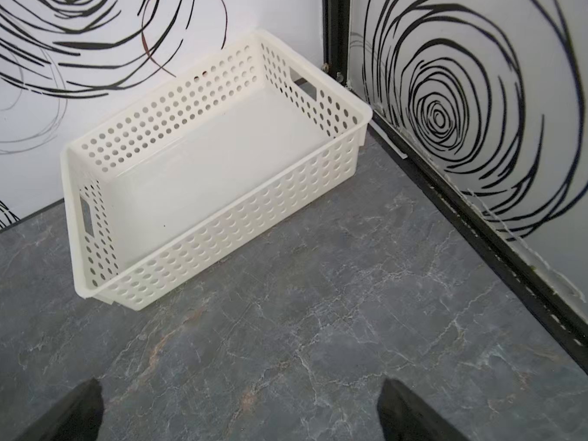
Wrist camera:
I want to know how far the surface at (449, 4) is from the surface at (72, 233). The distance is about 0.442 metres.
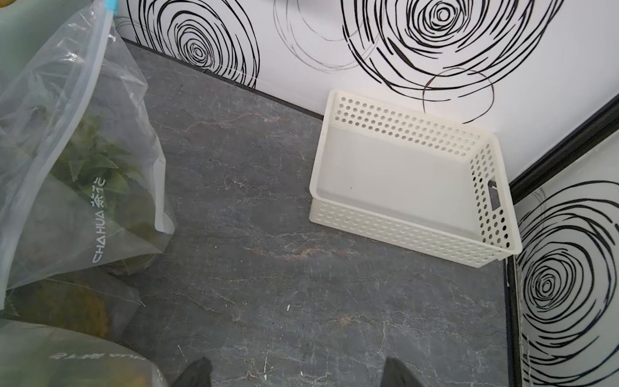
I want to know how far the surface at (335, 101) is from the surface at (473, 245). The distance is about 0.345 metres.
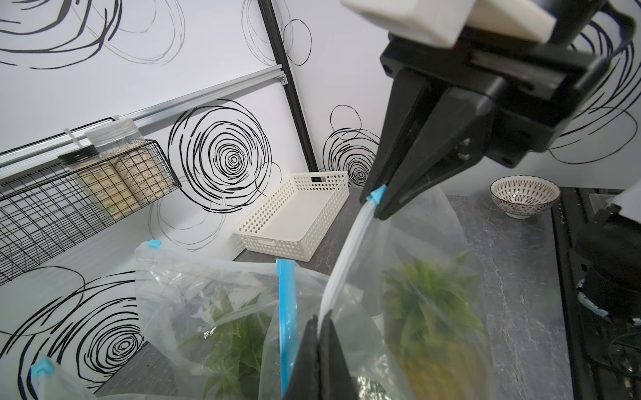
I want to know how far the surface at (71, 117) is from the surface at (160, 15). The distance is about 0.288 metres.
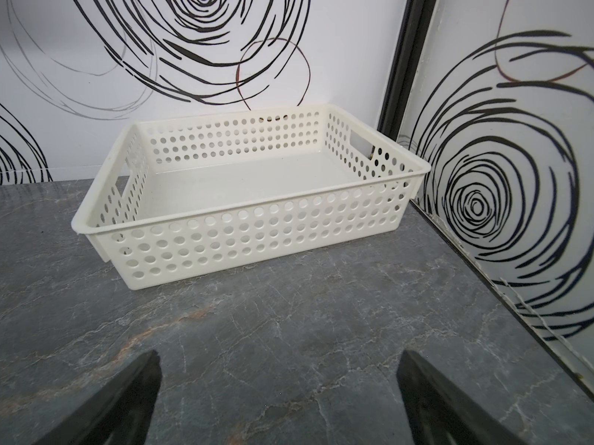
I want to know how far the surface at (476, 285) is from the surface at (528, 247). The distance is about 0.078 metres.
